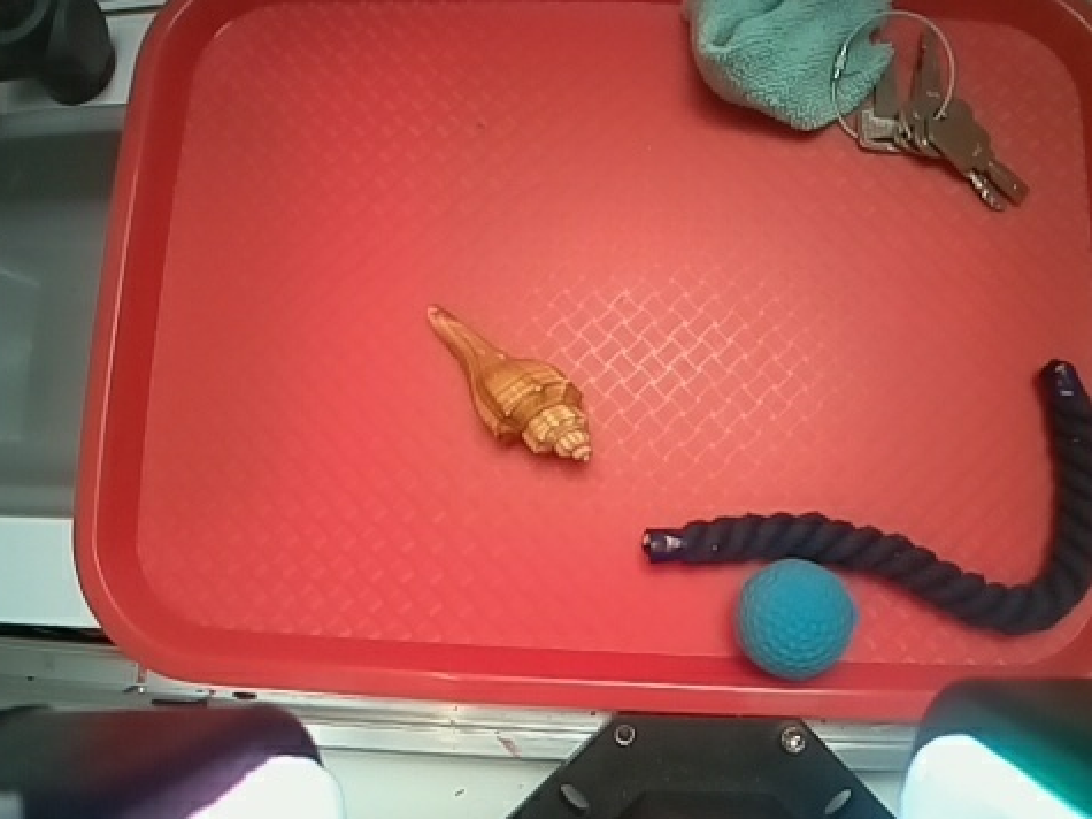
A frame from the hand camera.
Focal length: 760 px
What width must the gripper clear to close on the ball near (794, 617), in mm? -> 42
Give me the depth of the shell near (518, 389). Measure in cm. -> 27.0
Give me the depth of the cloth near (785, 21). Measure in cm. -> 28.2
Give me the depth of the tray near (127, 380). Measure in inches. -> 11.8
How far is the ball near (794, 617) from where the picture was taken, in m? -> 0.256
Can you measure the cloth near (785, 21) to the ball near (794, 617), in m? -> 0.223
